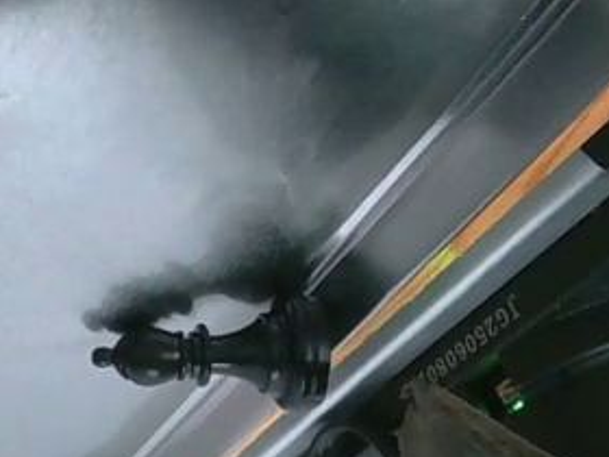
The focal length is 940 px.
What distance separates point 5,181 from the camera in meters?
0.119

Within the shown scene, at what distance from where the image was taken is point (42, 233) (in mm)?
130

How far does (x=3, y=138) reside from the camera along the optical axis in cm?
11.2

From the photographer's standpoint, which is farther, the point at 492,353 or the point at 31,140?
the point at 492,353

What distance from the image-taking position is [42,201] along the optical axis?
12.4 cm

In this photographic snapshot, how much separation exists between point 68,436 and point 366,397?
6.9cm

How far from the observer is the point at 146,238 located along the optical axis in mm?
139

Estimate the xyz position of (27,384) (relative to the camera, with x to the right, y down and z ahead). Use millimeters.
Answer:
(-50, 28, 163)

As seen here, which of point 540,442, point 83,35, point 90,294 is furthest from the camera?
point 540,442

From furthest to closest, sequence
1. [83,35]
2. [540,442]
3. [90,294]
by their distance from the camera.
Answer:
[540,442], [90,294], [83,35]

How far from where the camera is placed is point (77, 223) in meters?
0.131

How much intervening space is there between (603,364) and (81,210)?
106 millimetres

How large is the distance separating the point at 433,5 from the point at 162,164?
0.040 meters

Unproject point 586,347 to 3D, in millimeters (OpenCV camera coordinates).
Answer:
(52, 23, 185)

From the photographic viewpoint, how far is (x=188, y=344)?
0.156m

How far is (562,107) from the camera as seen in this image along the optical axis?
13.1 cm

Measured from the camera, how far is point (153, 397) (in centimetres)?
18.4

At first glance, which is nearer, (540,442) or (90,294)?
(90,294)

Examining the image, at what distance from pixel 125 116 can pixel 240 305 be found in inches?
2.21

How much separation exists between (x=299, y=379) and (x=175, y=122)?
0.057 metres

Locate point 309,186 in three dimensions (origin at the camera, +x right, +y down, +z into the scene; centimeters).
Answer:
(0.0, -0.6, 14.1)
